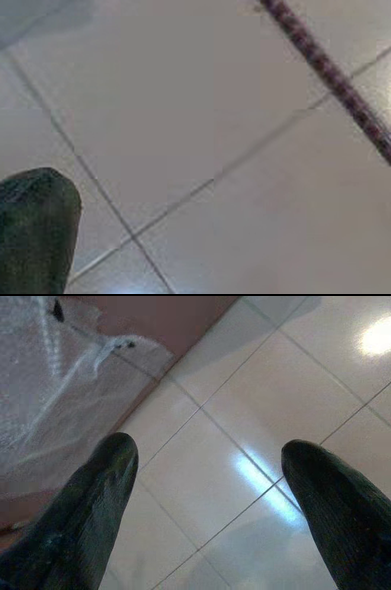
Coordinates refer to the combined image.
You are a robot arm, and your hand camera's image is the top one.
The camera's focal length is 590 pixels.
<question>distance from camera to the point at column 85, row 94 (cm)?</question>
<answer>73.5</answer>
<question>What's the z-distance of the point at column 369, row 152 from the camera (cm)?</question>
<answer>67.2</answer>
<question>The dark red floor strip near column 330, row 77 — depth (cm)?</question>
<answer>68.7</answer>
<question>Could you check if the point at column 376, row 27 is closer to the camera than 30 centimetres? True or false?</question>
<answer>False</answer>
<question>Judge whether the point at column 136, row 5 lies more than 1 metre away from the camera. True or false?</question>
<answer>False</answer>
